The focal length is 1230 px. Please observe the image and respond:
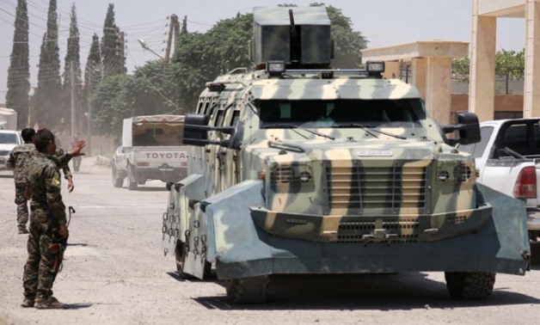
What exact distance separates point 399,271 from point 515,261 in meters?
1.19

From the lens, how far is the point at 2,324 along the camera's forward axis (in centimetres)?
1036

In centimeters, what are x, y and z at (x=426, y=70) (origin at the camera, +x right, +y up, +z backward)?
(594, 347, -4672)

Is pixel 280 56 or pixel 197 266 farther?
pixel 280 56

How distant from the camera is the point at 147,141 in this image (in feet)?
130

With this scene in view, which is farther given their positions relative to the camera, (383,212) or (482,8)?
(482,8)

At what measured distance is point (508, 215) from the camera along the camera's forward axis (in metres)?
11.9

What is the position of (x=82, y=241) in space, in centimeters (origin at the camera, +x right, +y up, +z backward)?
(-295, -124, -1948)

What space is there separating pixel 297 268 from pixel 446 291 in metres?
2.54

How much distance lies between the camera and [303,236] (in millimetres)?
11211

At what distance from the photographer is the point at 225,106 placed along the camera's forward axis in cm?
1391

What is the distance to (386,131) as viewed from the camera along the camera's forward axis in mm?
12727

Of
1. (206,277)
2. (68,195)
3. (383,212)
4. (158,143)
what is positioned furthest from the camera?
(158,143)

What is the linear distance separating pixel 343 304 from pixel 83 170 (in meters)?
53.2

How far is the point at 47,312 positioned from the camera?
11.3 metres

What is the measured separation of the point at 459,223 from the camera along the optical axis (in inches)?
450

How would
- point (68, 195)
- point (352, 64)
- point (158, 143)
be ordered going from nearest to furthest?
point (68, 195)
point (158, 143)
point (352, 64)

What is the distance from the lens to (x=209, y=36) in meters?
65.8

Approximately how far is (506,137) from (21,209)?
335 inches

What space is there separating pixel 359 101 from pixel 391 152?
5.98 ft

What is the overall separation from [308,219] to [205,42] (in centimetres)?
5458

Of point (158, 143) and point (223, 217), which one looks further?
point (158, 143)

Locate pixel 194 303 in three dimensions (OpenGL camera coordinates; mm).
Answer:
(-723, -1360, -11867)
